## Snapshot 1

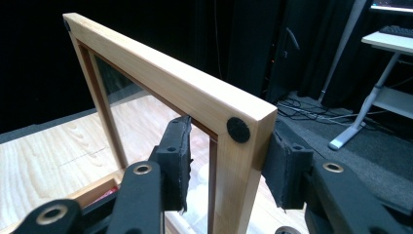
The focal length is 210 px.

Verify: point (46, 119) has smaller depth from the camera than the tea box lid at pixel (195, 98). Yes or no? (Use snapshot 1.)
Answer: No.
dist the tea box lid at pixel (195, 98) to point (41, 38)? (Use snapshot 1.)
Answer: Around 123.1cm, point to point.
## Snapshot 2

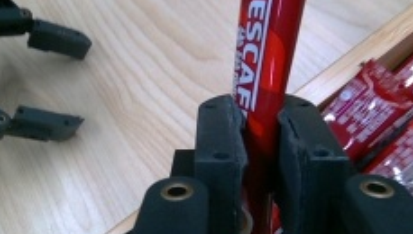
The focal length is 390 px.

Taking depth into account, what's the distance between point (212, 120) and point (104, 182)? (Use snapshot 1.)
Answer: The distance is about 28.9cm.
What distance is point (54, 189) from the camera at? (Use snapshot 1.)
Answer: The camera is 38.3cm from point (54, 189).
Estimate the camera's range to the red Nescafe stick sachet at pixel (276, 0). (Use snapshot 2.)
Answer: About 8.5cm.
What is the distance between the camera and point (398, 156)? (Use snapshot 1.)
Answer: Its depth is about 142.3cm.
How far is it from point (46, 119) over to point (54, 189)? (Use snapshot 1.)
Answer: The distance is about 100.4cm.
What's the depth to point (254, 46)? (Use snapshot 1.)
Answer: Depth: 145.8cm.
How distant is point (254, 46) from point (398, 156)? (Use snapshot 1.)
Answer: About 123.1cm apart.
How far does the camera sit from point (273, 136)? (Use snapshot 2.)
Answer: It's 9.5cm away.
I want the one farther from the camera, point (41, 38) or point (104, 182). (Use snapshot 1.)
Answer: The farther one is point (41, 38).
